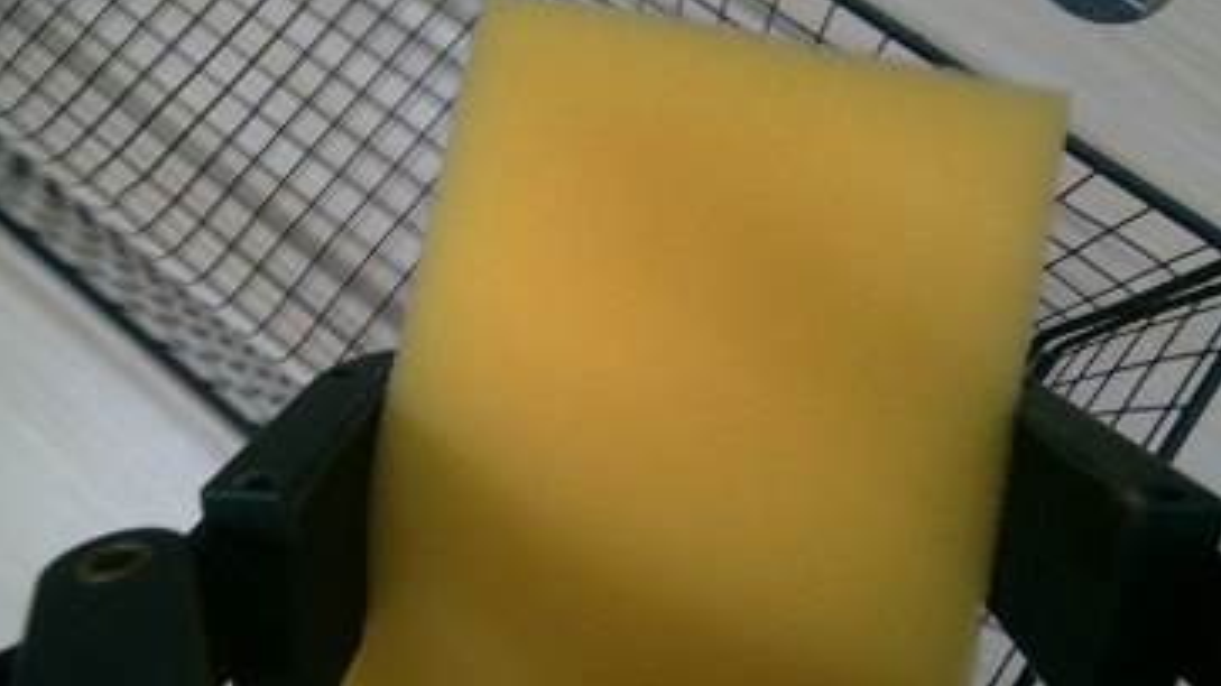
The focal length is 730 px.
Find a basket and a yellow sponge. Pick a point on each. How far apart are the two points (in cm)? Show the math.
Basket: at (136, 139), depth ~ 23.8 cm
Yellow sponge: at (691, 405), depth ~ 7.8 cm
Gap across the image ~ 17.6 cm
Depth gap = 23.8 - 7.8 = 16.0 cm
Total distance = sqrt(gap across the image**2 + depth gap**2) = sqrt(17.6**2 + 16.0**2) = 23.8 cm
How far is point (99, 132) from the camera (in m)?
0.239
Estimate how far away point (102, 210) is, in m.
0.233
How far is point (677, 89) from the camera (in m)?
0.079
